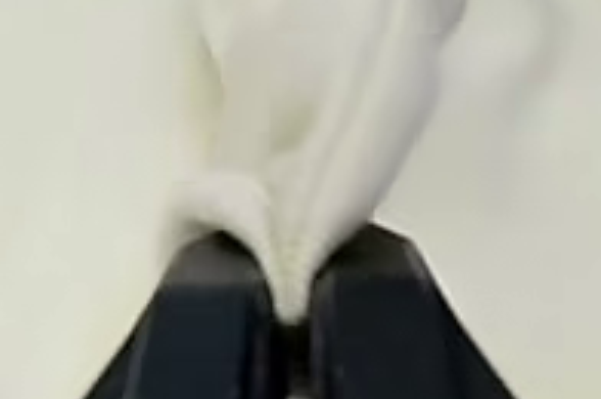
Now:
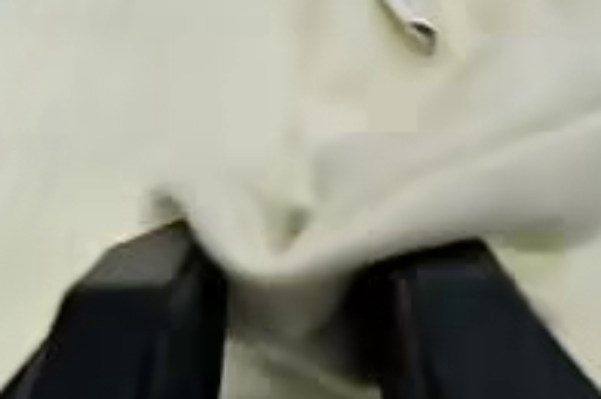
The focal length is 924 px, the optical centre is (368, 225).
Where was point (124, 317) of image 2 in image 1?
on the gripper
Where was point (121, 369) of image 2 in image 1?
on the gripper
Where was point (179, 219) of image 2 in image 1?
on the gripper
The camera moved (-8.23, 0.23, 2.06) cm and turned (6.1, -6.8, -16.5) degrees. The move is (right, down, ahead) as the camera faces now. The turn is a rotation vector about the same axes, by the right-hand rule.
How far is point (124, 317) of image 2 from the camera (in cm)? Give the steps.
Match in image 1: it moves with the camera, so can't triangulate
Estimated depth ~ 7.0 cm
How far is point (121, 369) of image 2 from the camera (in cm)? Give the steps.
Match in image 1: it moves with the camera, so can't triangulate
Estimated depth ~ 6.5 cm
